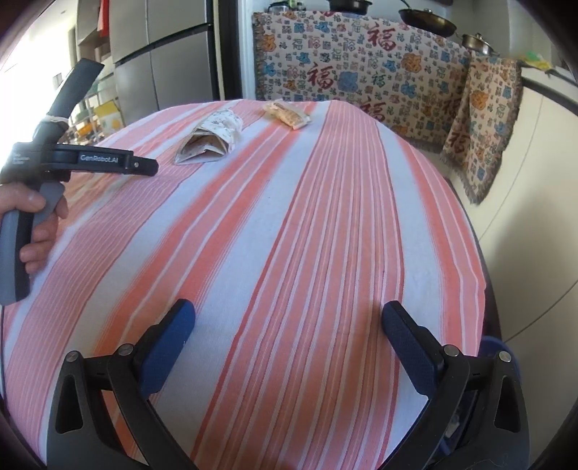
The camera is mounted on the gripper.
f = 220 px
Question: Can the camera see the patterned throw right now? Write 1 for yes and 0 for no.
Answer: 1

Question: If you stretched a string from the spot at (x=320, y=263) straight to the spot at (x=271, y=80), how long would it be?
Answer: 99.1 cm.

